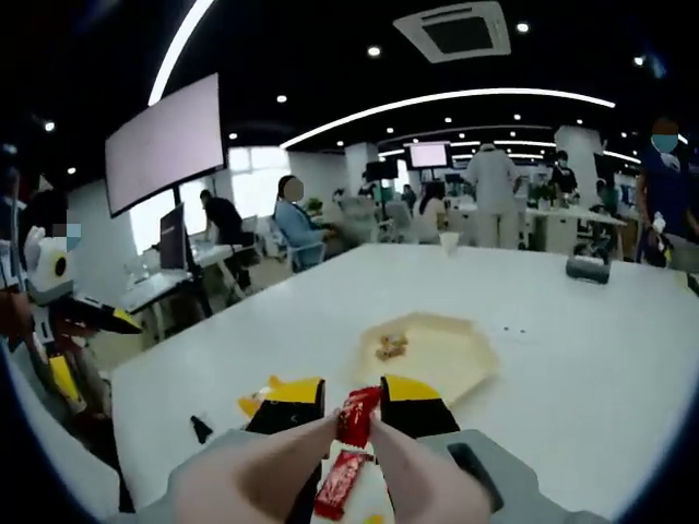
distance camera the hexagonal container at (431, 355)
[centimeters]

32.6 centimeters

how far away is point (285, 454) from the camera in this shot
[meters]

0.048 meters

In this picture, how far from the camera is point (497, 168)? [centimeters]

166.9 centimeters

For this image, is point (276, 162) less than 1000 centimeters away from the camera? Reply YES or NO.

YES

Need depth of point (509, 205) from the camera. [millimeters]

1746 millimeters

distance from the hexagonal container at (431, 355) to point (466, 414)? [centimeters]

12.1 centimeters

